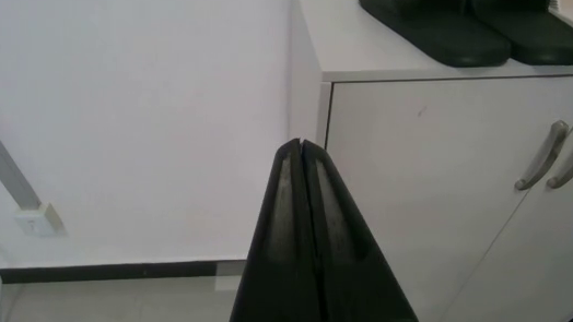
Query: The spot at x=212, y=131 — depth in meters? Leave out the unit.
Result: 0.658
Query: The spot at x=504, y=254 — depth in meters? Leave out the unit.
Result: 0.507
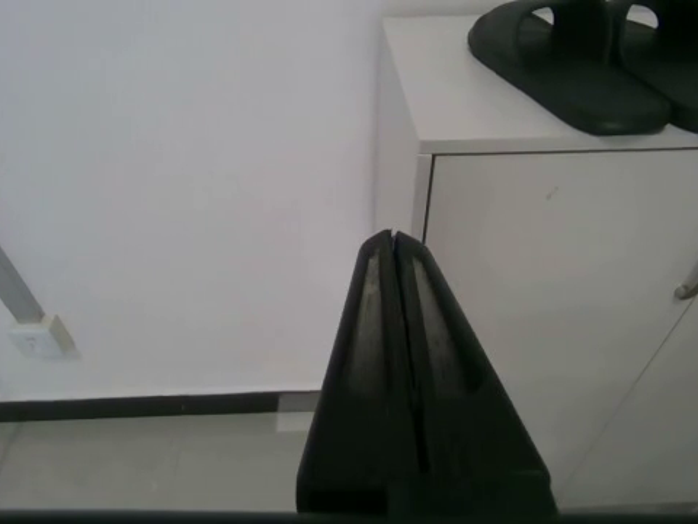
Query: The spot at x=195, y=320 — depth in meters? Leave out the unit.
Result: 0.793
Query: The spot at x=314, y=274 — depth in meters? Leave out the unit.
Result: 0.733
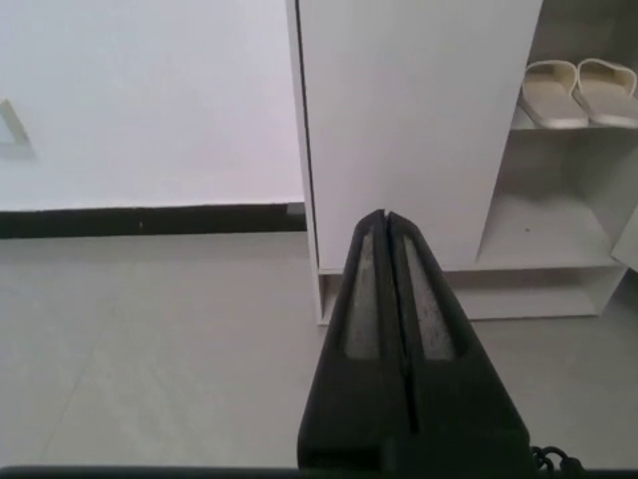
Query: The spot at x=182, y=129 — depth in meters? Leave out the unit.
Result: 0.806
Query: The spot at x=165, y=72 — depth in meters? Leave out the unit.
Result: 0.742
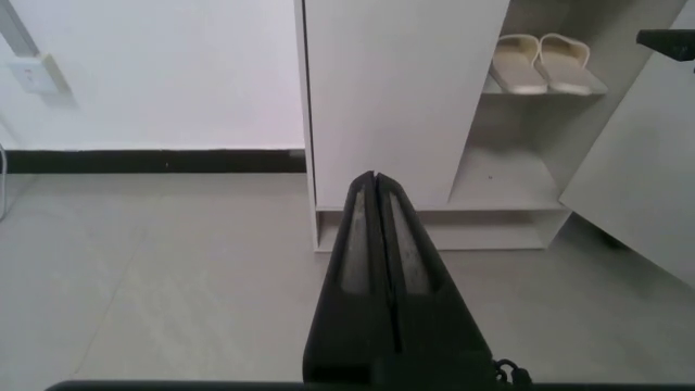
Query: The spot at x=205, y=267 — depth in meters? Leave out the unit.
Result: 0.714
Query: The spot at x=61, y=249 — depth in meters? Leave out the unit.
Result: 0.737
